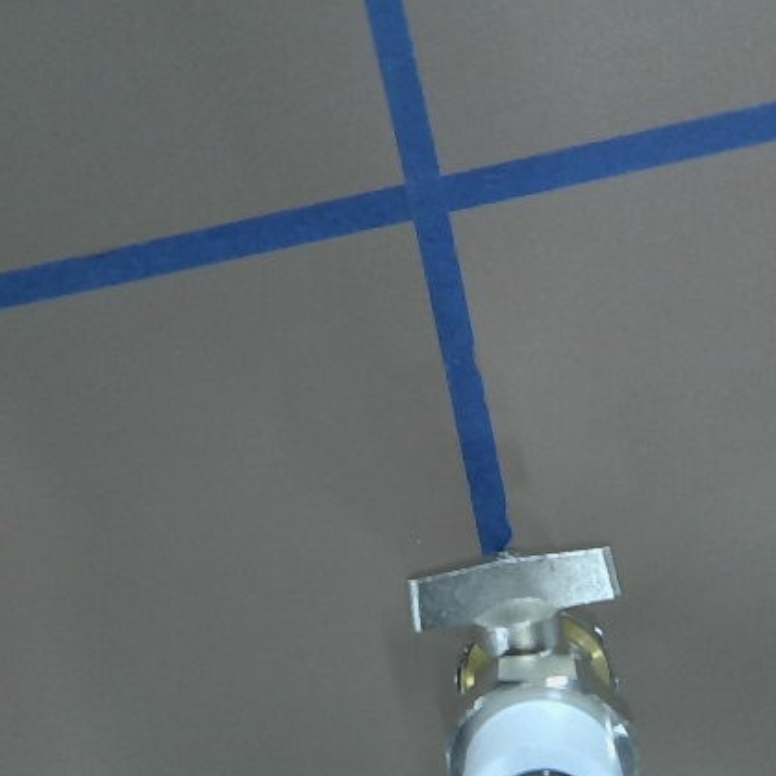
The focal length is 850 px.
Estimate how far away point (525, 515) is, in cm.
24.8
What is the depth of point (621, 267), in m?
0.236
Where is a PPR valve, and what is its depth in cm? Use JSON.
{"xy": [543, 741], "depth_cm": 17.3}
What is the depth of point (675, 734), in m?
0.256
